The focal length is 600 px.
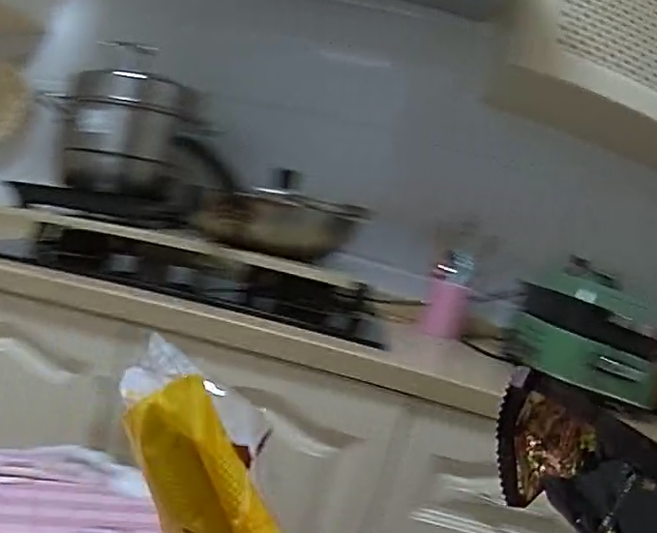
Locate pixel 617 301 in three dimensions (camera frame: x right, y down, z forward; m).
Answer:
(0.474, 0.033, 0.899)

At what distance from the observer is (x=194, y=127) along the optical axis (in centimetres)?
113.2

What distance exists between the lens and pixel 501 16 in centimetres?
120.8

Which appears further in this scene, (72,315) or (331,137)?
(331,137)

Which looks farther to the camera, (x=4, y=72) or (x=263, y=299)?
(x=4, y=72)

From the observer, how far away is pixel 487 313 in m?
1.302

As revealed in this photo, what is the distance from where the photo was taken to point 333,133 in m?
1.341

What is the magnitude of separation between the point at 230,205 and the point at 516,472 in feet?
2.604

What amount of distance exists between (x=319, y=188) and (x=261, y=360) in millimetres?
637

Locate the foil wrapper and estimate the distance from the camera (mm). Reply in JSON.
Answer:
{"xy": [543, 441], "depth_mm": 199}

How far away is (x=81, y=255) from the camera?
3.260 feet

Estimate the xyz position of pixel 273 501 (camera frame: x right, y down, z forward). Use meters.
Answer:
(-0.077, 0.334, 0.800)

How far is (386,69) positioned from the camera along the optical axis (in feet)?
4.351

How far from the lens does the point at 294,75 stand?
1341mm

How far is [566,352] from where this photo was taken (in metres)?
0.905

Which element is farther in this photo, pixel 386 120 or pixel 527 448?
pixel 386 120

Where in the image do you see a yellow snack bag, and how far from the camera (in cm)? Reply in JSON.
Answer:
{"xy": [214, 491], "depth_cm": 10.5}

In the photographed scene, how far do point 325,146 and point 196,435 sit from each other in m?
1.272

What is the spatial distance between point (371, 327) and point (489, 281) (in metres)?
0.425
